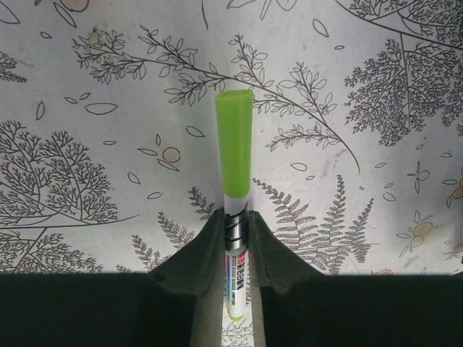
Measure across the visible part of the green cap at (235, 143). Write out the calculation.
Actual span ≈ 1.2 cm
Endpoints: (219, 143), (250, 143)
Span in pixels = 250 - 219 = 31 px
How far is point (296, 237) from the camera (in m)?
0.17
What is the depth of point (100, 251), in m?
0.15
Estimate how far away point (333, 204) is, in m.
0.16
